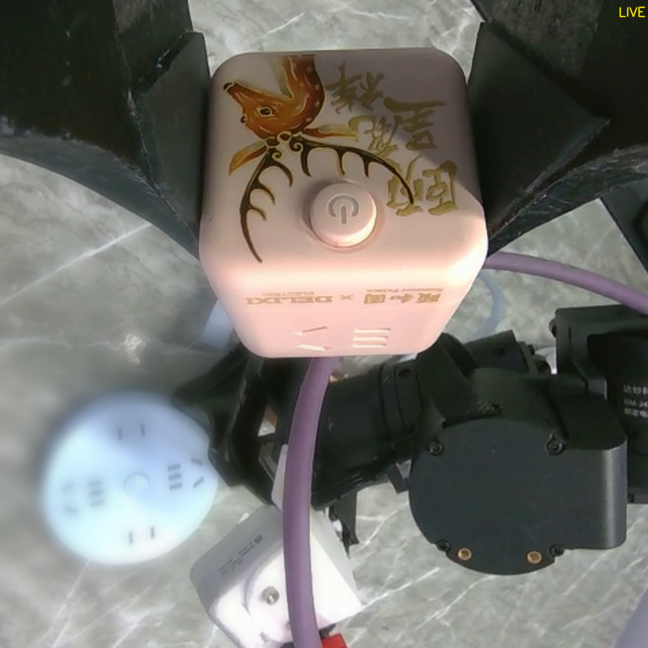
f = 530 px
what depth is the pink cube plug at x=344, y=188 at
roughly 10.0 centimetres

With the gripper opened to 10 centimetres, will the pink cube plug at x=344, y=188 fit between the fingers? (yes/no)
yes

